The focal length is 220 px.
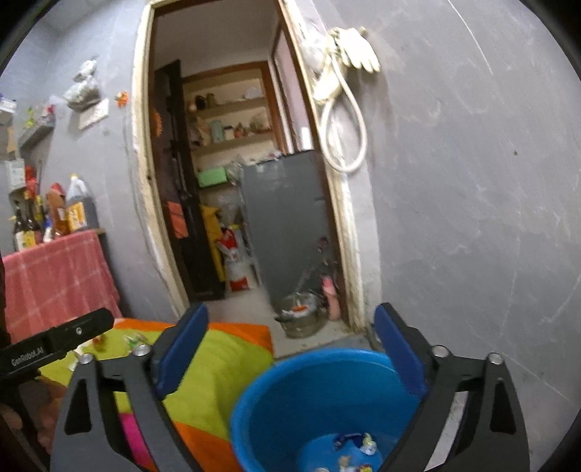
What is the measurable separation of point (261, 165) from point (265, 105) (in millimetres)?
1241

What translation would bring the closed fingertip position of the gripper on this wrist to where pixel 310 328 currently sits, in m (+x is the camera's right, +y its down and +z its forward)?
(0.105, 0.374, 0.883)

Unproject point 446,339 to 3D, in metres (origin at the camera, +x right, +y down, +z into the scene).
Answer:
(0.486, 0.299, 0.509)

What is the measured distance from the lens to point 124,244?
2.260 feet

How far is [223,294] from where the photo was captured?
163.4 cm

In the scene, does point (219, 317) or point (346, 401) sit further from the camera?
point (219, 317)

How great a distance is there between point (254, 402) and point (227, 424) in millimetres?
66

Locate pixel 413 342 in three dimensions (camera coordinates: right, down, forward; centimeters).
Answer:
(4.9, 4.0, 7.2)

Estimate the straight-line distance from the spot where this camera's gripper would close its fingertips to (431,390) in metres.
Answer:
0.09

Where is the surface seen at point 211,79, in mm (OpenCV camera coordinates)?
(-758, -1615, 1683)

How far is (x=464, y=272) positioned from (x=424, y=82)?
488 millimetres

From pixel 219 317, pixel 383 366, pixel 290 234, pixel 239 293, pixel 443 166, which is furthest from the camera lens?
pixel 239 293

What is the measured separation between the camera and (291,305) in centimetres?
111.6

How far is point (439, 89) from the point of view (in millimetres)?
339

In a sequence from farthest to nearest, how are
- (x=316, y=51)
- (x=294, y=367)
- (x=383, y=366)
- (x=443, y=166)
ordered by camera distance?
1. (x=316, y=51)
2. (x=443, y=166)
3. (x=294, y=367)
4. (x=383, y=366)

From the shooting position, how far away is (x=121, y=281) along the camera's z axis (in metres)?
0.70

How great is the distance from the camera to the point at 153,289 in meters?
0.74

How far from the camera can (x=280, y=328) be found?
1.14 metres

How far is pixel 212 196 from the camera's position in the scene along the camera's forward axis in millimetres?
1821

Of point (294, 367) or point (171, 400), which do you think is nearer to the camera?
point (171, 400)

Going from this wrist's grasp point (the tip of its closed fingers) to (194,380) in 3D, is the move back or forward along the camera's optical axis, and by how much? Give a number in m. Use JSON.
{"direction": "forward", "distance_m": 0.118}

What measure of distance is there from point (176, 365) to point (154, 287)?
2.753ft

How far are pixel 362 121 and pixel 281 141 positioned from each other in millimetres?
1371

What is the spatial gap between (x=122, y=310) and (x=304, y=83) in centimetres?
122.9

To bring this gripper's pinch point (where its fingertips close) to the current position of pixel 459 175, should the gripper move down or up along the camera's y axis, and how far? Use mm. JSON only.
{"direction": "up", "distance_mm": 190}

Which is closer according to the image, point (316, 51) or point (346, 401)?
point (346, 401)

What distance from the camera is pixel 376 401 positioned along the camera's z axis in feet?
1.00
